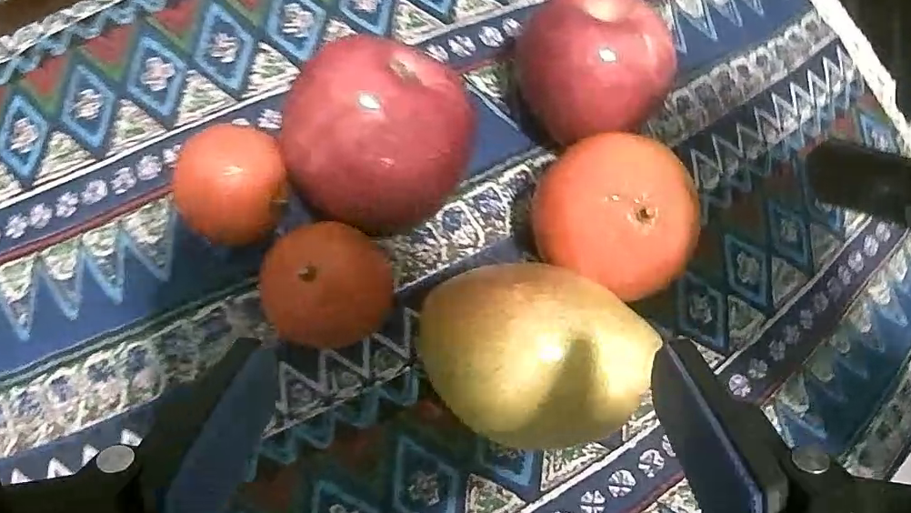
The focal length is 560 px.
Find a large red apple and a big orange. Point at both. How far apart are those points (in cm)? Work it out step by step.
Large red apple: at (379, 135), depth ≈ 17.4 cm
Big orange: at (617, 215), depth ≈ 18.9 cm
Difference in the image plane ≈ 8.4 cm
Depth difference = 18.9 - 17.4 = 1.5 cm
Distance = √(difference in the image plane² + depth difference²) = √(8.4² + 1.5²) = 8.5 cm
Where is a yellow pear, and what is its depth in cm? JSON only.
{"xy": [535, 354], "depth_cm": 15.3}
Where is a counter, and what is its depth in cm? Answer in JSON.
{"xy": [784, 17], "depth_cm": 30.0}
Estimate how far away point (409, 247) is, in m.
0.23
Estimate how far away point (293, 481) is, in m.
0.18
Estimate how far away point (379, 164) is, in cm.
17.6
